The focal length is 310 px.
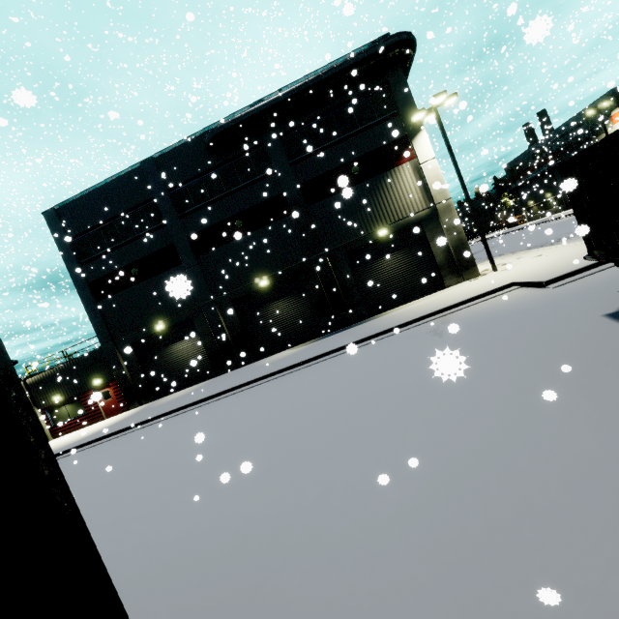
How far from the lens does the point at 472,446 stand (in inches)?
184

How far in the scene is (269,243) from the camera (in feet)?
65.2

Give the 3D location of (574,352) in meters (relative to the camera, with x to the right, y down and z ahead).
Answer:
(5.27, 0.85, 6.14)

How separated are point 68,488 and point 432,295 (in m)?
18.8

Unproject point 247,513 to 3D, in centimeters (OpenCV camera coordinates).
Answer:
(-106, 347, 528)

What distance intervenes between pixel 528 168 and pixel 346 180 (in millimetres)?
60892

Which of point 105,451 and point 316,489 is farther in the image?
point 105,451

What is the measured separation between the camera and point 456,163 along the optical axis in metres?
17.2

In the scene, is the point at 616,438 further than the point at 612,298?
No

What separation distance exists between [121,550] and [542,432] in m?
7.38

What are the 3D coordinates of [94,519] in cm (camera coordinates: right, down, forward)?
(-518, 506, 745)

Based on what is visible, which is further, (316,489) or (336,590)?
(316,489)

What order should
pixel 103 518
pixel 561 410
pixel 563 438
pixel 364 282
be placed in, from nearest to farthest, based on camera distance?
pixel 563 438 → pixel 561 410 → pixel 103 518 → pixel 364 282

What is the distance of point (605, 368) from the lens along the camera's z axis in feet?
17.2

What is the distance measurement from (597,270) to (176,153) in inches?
887

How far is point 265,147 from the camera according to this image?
19.4 meters

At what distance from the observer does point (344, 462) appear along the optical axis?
5.58m

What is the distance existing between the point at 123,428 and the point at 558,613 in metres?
18.4

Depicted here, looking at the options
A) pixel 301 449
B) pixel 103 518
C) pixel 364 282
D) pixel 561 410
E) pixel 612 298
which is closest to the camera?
pixel 561 410

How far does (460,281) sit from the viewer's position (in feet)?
61.5

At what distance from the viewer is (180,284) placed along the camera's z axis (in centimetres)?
183

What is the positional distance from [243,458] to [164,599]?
131 inches

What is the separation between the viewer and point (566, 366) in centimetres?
536
